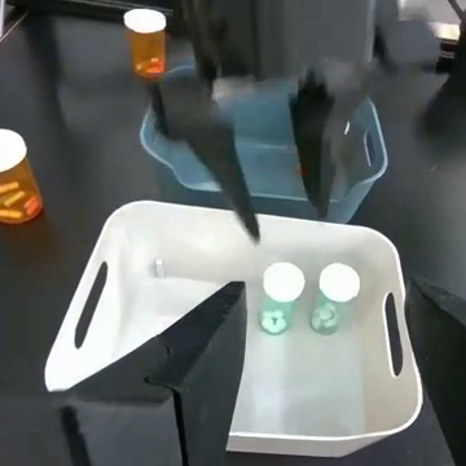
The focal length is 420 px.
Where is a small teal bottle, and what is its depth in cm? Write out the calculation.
Location: (339, 285)
Edge pixels: (317, 295), (349, 303)
Apparent size = √((349 - 317)² + (303 - 295)²) = 33 px
True size ≈ 2.2 cm
Distance = focal length × true size / apparent size = 420 × 2.2 / 33 = 28.0 cm
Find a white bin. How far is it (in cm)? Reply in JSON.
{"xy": [325, 400], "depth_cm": 28.7}
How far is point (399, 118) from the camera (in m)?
0.540
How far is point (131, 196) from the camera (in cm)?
38.7
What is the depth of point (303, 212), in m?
0.356
